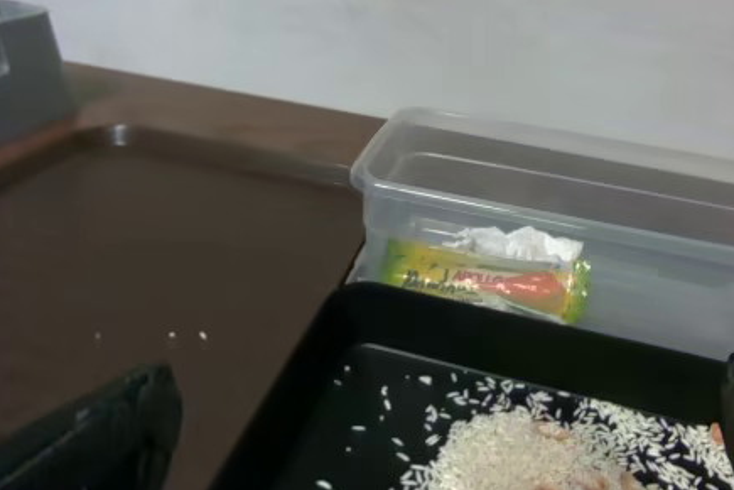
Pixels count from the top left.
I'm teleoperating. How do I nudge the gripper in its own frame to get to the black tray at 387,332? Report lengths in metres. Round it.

It's 0.03 m left, 0.13 m down and 0.19 m forward in the gripper's frame.

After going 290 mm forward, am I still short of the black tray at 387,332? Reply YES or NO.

NO.

